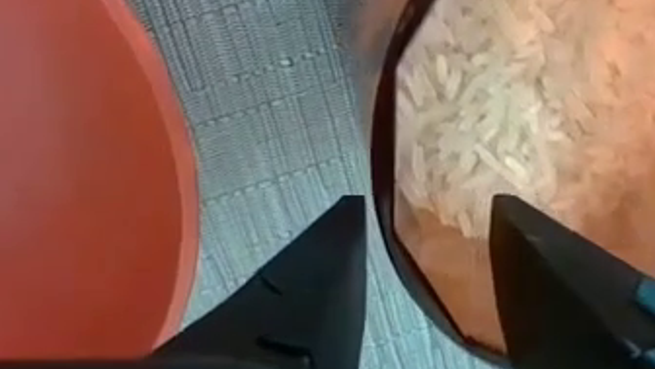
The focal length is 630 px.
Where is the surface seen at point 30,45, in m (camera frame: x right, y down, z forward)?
(-0.076, -0.036, 0.168)

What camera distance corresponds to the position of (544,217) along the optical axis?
93mm

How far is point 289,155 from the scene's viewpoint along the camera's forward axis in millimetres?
205

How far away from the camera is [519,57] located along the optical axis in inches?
4.46

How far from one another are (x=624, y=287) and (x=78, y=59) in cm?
14.5

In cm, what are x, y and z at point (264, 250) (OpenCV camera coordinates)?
(-2.1, 2.2, 21.7)

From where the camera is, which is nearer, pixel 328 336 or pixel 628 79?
pixel 328 336

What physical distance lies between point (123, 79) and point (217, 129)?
4.0cm

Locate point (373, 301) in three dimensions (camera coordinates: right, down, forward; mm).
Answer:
(17, 41, 227)

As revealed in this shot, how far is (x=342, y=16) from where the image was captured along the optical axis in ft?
0.618

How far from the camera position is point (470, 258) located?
117 mm

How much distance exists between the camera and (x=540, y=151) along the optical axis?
122mm

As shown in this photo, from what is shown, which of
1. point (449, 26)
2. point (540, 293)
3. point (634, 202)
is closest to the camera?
point (540, 293)

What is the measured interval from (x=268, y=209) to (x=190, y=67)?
0.052 meters

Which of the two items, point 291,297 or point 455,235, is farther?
point 455,235

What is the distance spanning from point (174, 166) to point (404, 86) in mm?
47

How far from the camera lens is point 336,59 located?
0.194 metres

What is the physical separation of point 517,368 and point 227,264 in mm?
138

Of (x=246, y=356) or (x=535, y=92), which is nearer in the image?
(x=246, y=356)

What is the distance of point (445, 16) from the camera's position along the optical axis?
0.353 feet

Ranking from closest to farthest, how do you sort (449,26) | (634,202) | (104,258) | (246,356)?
(246,356)
(449,26)
(634,202)
(104,258)

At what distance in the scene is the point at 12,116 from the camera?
17.6 cm

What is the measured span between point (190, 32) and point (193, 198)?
0.075 metres
